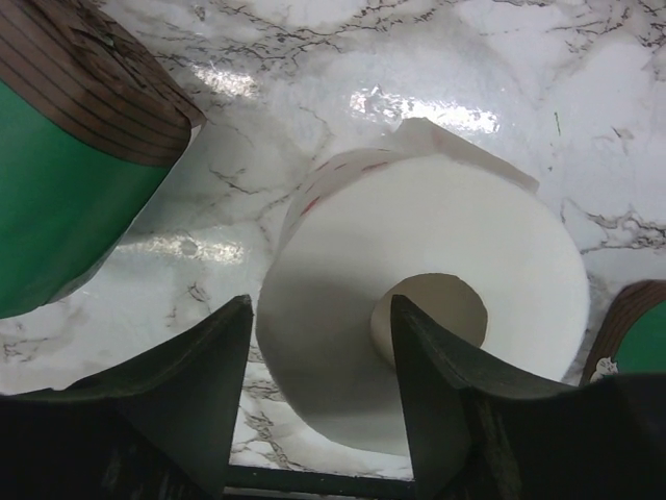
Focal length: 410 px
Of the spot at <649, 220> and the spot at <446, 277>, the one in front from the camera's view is the spot at <446, 277>.
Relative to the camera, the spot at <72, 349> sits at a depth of 25.0 cm.
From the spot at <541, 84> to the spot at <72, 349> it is 31.8 cm.
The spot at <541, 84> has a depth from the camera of 22.5 cm.
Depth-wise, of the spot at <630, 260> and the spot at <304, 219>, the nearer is the spot at <304, 219>.
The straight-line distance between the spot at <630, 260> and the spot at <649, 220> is 2.7 cm.
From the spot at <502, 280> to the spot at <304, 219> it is 6.6 cm.
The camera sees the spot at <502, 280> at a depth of 13.0 cm.
